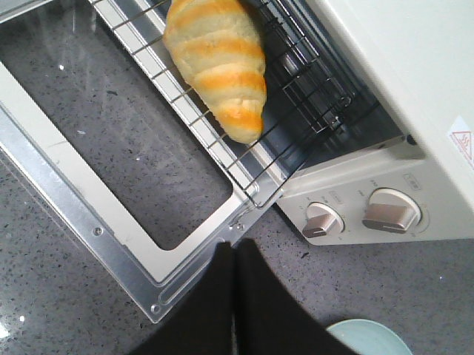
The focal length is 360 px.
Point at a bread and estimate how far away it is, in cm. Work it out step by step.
Pixel: (212, 36)
Edge pixels: (180, 73), (264, 69)
Size in the image = sqrt((264 - 180)^2 + (73 - 69)^2) = 84 px
Real size: about 6.5 cm
Depth = focal length * real size / size in the image = 360 * 6.5 / 84 = 27.9 cm
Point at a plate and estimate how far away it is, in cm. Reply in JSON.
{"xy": [369, 338], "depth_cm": 40.1}
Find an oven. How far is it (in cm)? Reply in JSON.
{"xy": [361, 154], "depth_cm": 27.6}
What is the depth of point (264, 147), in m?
0.34
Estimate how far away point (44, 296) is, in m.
0.28
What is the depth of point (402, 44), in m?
0.22
